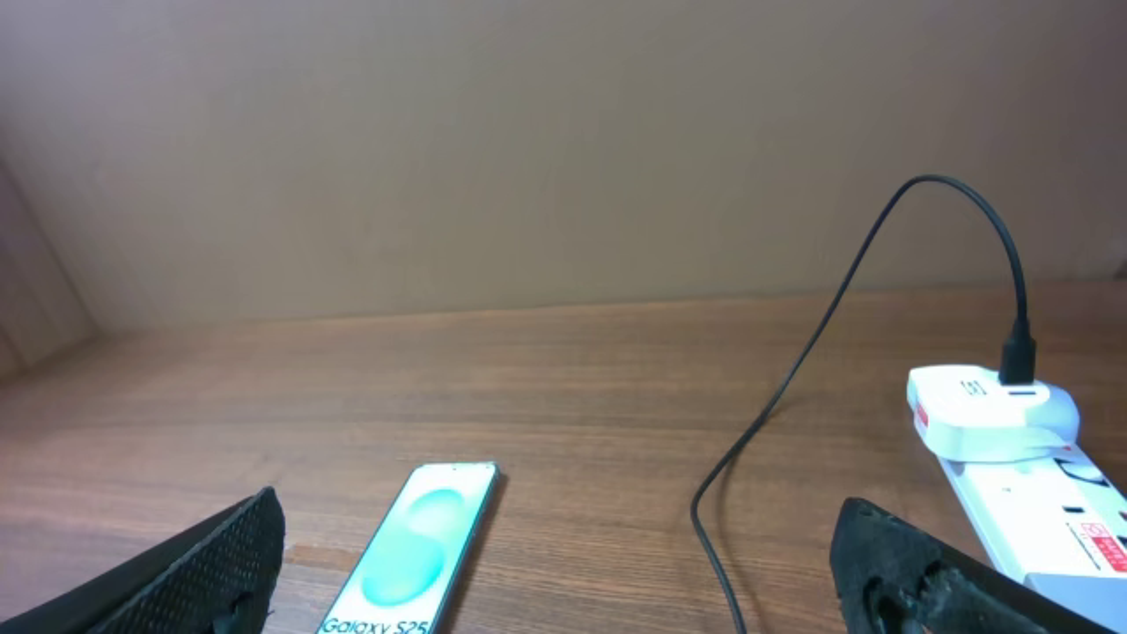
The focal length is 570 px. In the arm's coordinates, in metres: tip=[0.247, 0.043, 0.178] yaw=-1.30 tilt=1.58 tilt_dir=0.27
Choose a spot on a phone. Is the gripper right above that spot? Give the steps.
Phone: at (397, 589)
Spot straight below the gripper: below the image
Offset right in the image: about -0.125 m
Offset up in the image: about 0.158 m
Image right, in the arm's axes = (cos(yaw), sin(yaw)) = (cos(-1.30), sin(-1.30)) = (0.267, -0.964)
Image up, in the arm's axes = (-sin(yaw), cos(yaw)) = (0.964, 0.267)
Move = offset right * image right + offset up * image up = -0.125 * (0.267, -0.964) + 0.158 * (0.964, 0.267) = (0.119, 0.163) m
Goal = tip + move = (0.247, 0.043) + (0.119, 0.163) = (0.366, 0.206) m
Length of the move = sqrt(0.119^2 + 0.163^2) = 0.202 m
Lined up (within 0.02 m)? 0.202 >= 0.02, so no
